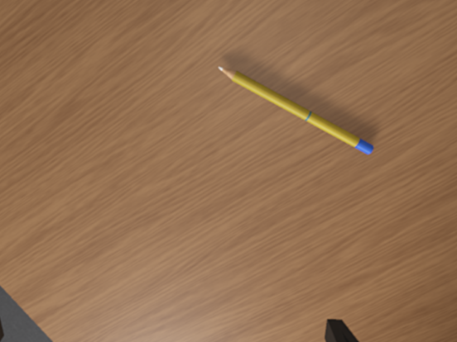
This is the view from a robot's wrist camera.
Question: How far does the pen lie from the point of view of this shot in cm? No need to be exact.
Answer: about 36 cm

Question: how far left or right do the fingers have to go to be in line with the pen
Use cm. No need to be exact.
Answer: 8 cm to the right

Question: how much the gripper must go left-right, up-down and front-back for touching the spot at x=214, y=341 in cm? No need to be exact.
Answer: 1 cm to the right, 25 cm down, 30 cm forward

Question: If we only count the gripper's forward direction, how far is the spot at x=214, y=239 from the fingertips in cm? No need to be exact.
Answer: about 30 cm

